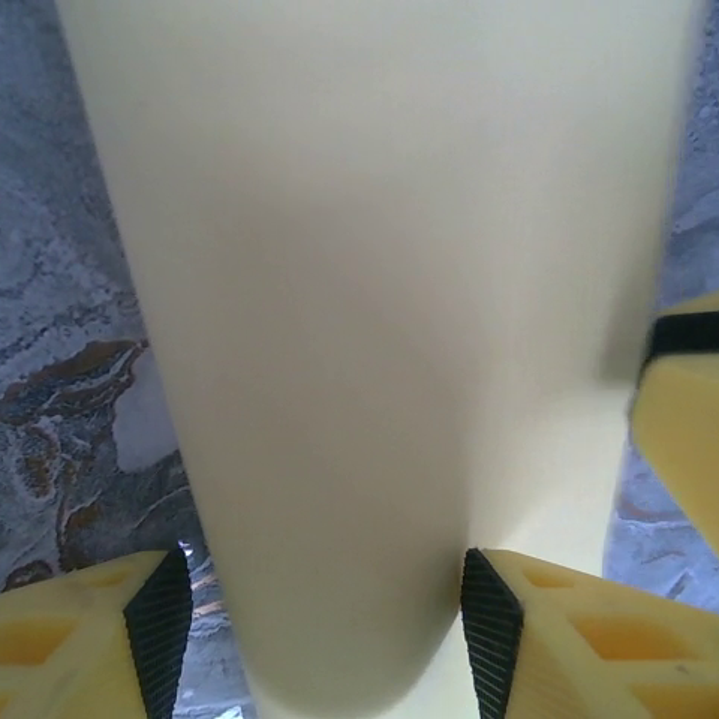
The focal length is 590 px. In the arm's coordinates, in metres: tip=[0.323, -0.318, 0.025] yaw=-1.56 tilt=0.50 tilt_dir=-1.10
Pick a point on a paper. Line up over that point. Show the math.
Paper: pixel (385, 331)
Spot straight below the gripper: (306, 558)
Offset right in the image ~ 0.011 m
Offset up in the image ~ 0.039 m
Image right, in the arm's axes = (cos(yaw), sin(yaw)) = (cos(-1.56), sin(-1.56)) = (0.011, -1.000)
Image up, in the arm's axes = (-sin(yaw), cos(yaw)) = (1.000, 0.011)
Move = offset right * image right + offset up * image up = 0.011 * (0.011, -1.000) + 0.039 * (1.000, 0.011) = (0.039, -0.011) m
Target = tip + move = (0.323, -0.318) + (0.039, -0.011) = (0.362, -0.329) m
Distance to move = sqrt(0.039**2 + (-0.011)**2) = 0.041 m
Lined up already (within 0.02 m)? 0.041 >= 0.02, so no
